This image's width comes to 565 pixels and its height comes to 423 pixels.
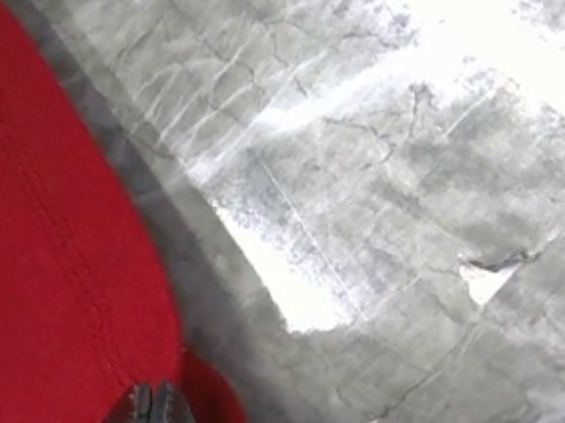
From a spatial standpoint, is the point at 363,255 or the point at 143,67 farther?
the point at 143,67

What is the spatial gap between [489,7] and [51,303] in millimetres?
115

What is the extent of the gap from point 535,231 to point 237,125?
0.209ft

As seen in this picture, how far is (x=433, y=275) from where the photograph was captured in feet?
0.502

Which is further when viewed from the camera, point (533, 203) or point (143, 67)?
point (143, 67)

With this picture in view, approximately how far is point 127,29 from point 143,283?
58 mm

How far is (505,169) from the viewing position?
148 millimetres

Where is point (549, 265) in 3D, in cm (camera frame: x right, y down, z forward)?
(4.6, 1.0, 14.4)

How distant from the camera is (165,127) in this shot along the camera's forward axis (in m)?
0.179

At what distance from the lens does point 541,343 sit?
0.144 m

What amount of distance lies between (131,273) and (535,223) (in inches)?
3.32

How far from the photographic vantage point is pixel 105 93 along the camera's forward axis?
0.186m

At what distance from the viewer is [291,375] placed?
6.51 inches

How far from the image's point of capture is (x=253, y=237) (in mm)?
169

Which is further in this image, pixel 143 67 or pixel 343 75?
pixel 143 67

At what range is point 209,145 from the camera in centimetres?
17.4

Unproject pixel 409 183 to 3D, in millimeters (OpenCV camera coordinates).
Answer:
(24, -5, 155)

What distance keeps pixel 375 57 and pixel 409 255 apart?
0.126ft

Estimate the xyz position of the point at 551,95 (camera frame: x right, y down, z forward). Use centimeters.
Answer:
(4.6, -1.9, 14.5)

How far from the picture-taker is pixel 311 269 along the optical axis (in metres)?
0.163

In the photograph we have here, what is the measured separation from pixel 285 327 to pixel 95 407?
0.051m
